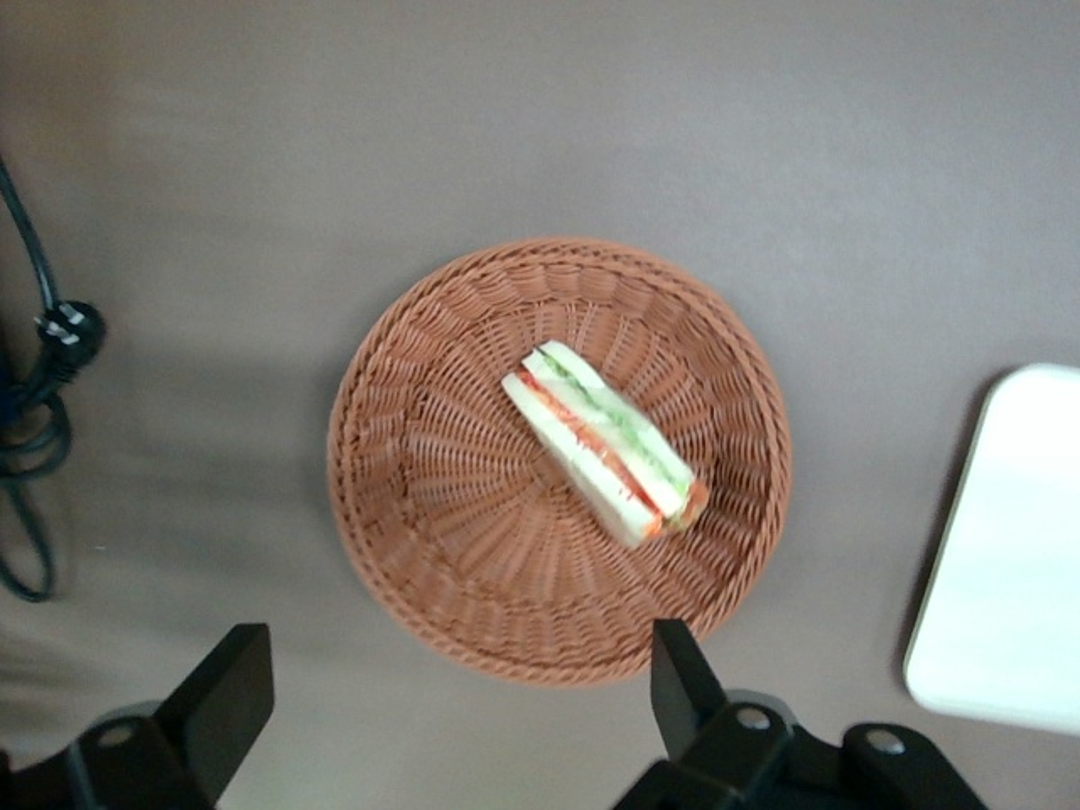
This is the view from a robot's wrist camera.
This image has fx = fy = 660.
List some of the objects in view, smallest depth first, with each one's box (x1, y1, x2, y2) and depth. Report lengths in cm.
- sandwich: [501, 341, 709, 548], 35.0 cm
- brown wicker basket: [329, 238, 790, 685], 46.7 cm
- black power cord: [0, 157, 106, 602], 47.0 cm
- white rectangular tray: [904, 364, 1080, 734], 49.0 cm

